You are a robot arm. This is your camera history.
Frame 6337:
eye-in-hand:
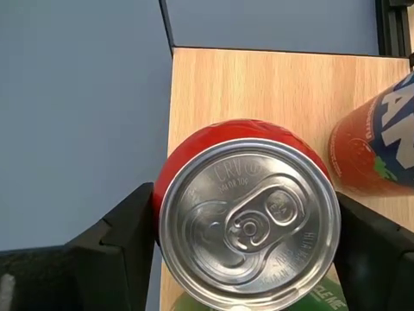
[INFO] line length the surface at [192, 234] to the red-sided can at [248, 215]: 0.018 m
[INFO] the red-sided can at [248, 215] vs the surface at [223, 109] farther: the surface at [223, 109]
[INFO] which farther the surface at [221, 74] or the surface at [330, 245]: the surface at [221, 74]
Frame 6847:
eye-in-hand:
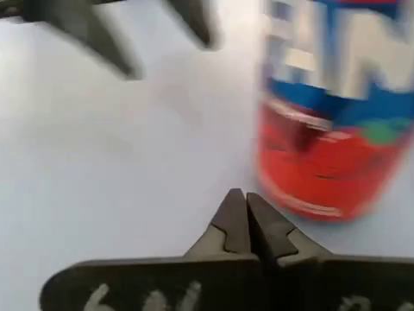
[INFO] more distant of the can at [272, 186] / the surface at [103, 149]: the surface at [103, 149]
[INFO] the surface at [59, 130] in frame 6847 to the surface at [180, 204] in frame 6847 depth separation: 0.052 m
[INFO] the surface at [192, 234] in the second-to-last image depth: 0.085 m
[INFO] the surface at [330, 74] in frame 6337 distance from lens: 0.225 m
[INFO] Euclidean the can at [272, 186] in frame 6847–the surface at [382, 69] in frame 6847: 0.066 m
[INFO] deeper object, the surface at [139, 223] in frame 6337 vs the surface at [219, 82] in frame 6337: the surface at [219, 82] in frame 6337
